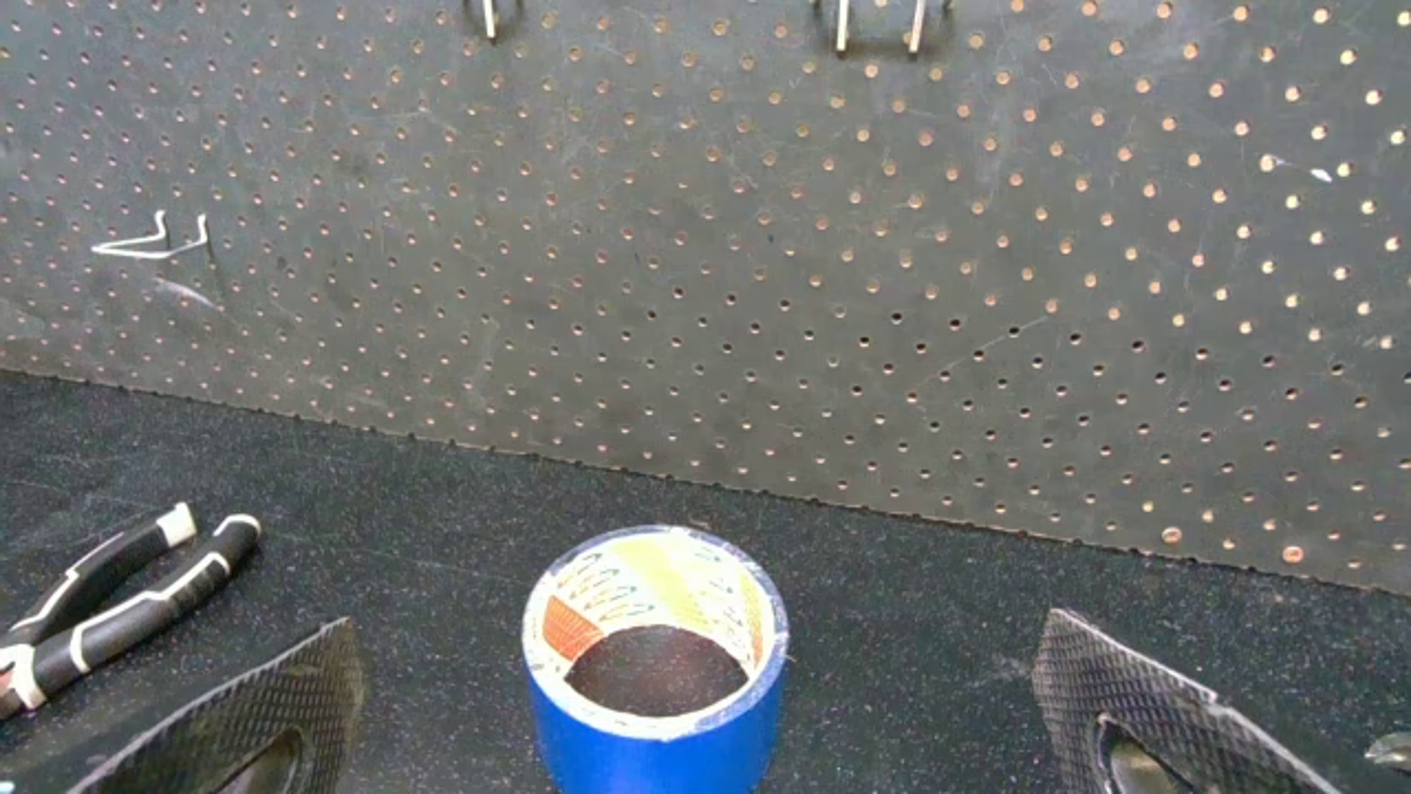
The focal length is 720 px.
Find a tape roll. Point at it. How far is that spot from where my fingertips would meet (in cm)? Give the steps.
Where the fingertips would meet: at (703, 626), depth ≈ 9.9 cm
Tape roll: at (653, 574), depth ≈ 28.9 cm
Forward = object depth - fingertip depth = 28.9 - 9.9 = 19.0 cm
Right of the fingertips ≈ -1.9 cm
Down from the fingertips ≈ 3.8 cm
Total distance = sqrt(forward^2 + right^2 + down^2) = sqrt(19.0^2 + (-1.9)^2 + 3.8^2) = 19.5 cm
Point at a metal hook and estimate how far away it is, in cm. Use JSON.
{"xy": [111, 250], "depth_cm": 41.4}
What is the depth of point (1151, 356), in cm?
31.0
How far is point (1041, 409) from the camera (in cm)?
32.9
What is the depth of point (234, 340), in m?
0.424
